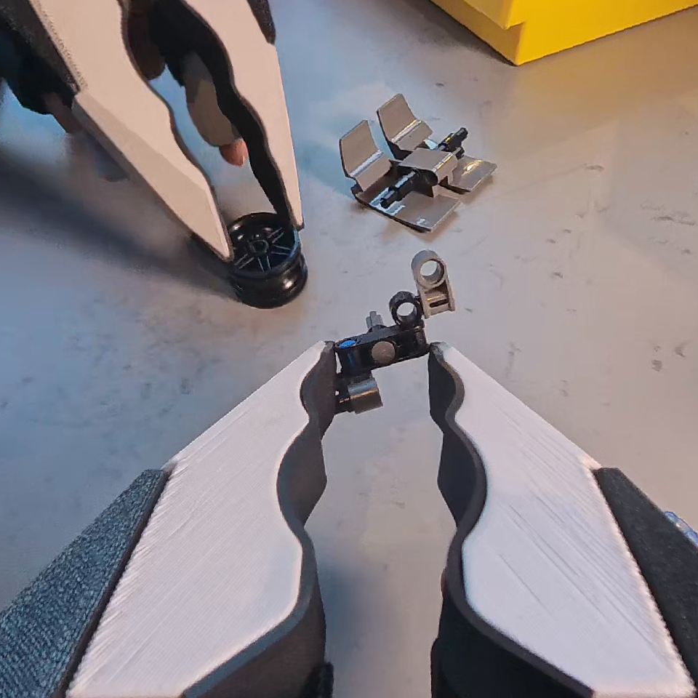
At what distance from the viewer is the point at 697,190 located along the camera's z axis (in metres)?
0.271

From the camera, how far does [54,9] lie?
194 mm

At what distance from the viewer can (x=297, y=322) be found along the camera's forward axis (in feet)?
0.751

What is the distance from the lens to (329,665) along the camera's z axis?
0.152 meters

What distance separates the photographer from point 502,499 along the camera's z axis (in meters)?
0.085

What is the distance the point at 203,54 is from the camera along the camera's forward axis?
227 mm

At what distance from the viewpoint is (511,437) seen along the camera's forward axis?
0.323ft

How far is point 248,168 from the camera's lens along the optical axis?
287 mm

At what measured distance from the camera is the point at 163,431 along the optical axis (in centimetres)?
20.2
